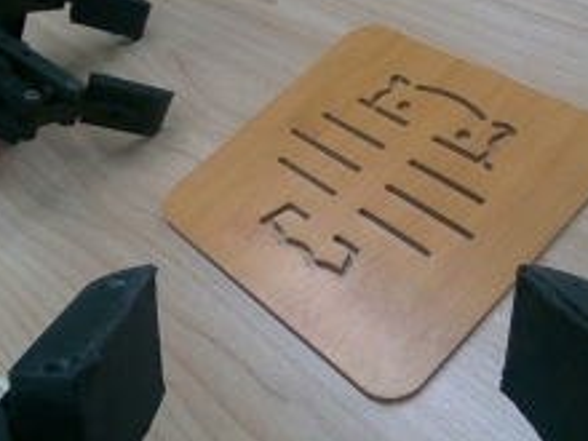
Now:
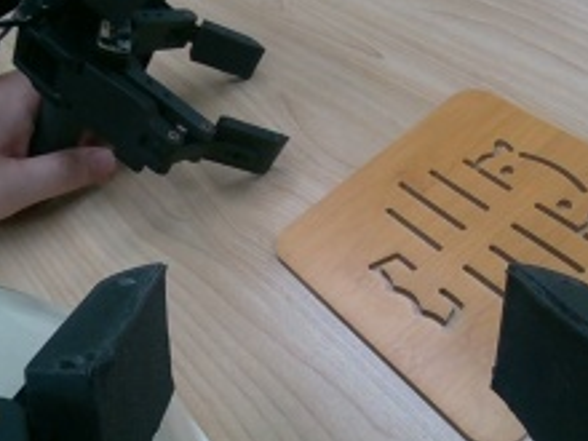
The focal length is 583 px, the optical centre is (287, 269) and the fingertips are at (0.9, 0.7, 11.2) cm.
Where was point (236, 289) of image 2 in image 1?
[124, 260]
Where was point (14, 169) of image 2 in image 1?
out of view
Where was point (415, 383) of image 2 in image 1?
[309, 339]
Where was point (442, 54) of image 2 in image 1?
out of view
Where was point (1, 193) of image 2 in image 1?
out of view
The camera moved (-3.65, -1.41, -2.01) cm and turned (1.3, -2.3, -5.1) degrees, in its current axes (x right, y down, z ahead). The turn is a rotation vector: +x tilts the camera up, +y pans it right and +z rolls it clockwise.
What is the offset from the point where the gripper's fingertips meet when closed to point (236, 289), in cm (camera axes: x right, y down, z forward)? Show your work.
Same point in image 1: (124, 260)
Lens distortion: small
Corrected for the turn = (124, 260) rotated by (-1.3, 2.3, 5.1) degrees = (150, 260)
Disparity in x = 150 − 236 = -86 px
Pixels from centre = 150 − 287 = -137 px
Depth = (focal length × move right − pixels from centre × move ahead) ÷ disparity = (583 × (-3.65) − (-137) × (-2.01)) ÷ (-86) = (-2127.95 − 275.37) ÷ (-86) = -2403.32 ÷ (-86) = 27.9 cm
Right of the camera = (x − centre x) × depth ÷ focal length = (236 − 287) × 27.9 ÷ 583 = -2.4 cm
Down from the camera = (y − centre y) × depth ÷ focal length = (289 − 269) × 27.9 ÷ 583 = 1.0 cm
Offset = (right, down, depth) − fingertips = (-2.4, 1.0, 27.9) − (0.9, 0.7, 11.2) = (-3.3, 0.3, 16.7) cm
Between the fingers? no
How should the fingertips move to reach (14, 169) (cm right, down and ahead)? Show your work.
Same point in image 1: out of view, so can't triangulate
Depth ≈ 30.0 cm
Right of the camera = (x − centre x) × depth ÷ focal length = (14 − 287) × 30.0 ÷ 583 = -14.0 cm
Down from the camera = (y − centre y) × depth ÷ focal length = (169 − 269) × 30.0 ÷ 583 = -5.1 cm
Offset = (right, down, depth) − fingertips = (-14.0, -5.1, 30.0) − (0.9, 0.7, 11.2) = (-14.9, -5.8, 18.8) cm
Between the fingers? no
